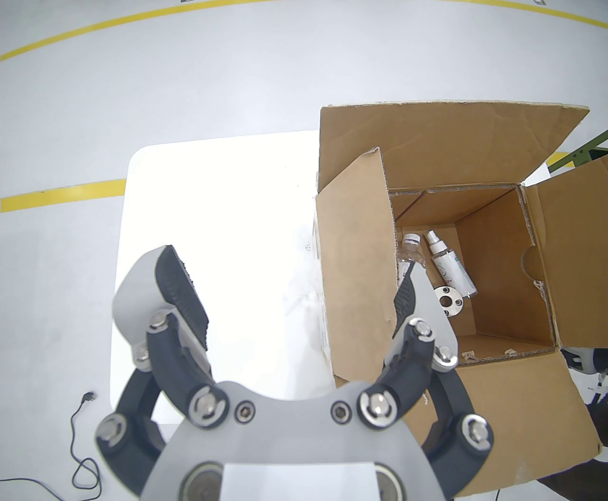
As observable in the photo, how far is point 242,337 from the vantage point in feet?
1.419

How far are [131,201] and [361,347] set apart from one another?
21.44 inches

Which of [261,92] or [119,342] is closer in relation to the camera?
[119,342]

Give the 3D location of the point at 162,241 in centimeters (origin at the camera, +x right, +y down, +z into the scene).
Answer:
(-27.9, -2.6, 47.0)

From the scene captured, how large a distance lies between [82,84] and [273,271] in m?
1.964

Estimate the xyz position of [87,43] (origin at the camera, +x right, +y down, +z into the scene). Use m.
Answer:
(-1.493, -1.512, 1.422)

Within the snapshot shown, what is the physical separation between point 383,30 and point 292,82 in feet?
2.583

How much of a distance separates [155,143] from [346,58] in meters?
1.257

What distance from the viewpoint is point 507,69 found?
1332 millimetres

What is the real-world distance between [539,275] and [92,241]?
5.322ft

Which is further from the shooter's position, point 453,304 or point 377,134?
point 453,304

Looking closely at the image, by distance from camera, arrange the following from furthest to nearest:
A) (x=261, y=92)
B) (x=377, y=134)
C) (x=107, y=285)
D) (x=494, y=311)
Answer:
(x=261, y=92) → (x=107, y=285) → (x=494, y=311) → (x=377, y=134)

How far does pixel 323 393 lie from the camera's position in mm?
411

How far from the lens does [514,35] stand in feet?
4.662

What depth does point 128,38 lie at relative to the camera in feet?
4.656

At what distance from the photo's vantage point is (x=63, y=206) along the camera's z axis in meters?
1.170

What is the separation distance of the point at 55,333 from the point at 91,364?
0.258m

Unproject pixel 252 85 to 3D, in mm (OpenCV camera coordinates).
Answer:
(-253, -1001, 1308)

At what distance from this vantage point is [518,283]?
0.321m

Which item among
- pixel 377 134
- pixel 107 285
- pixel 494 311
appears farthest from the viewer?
pixel 107 285

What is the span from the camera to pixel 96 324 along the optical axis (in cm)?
102.6

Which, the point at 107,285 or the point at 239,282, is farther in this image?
the point at 107,285

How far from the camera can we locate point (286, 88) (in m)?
1.301
